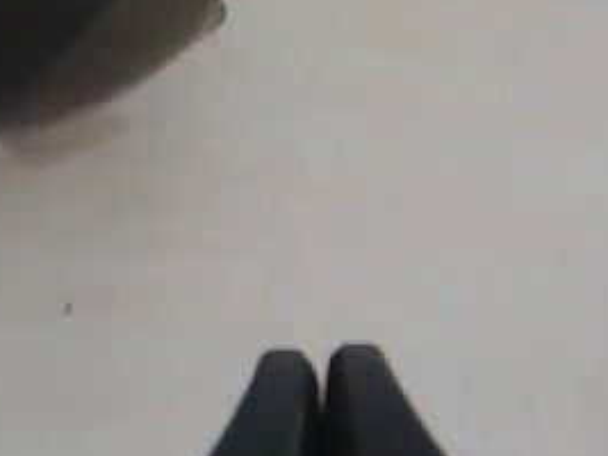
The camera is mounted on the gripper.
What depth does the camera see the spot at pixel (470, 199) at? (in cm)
48.3
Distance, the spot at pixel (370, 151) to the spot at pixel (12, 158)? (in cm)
15.4
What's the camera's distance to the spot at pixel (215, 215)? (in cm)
45.2
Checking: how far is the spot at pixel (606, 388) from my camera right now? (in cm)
40.3
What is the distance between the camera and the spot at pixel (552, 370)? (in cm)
40.7
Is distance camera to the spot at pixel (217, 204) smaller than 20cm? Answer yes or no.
No.
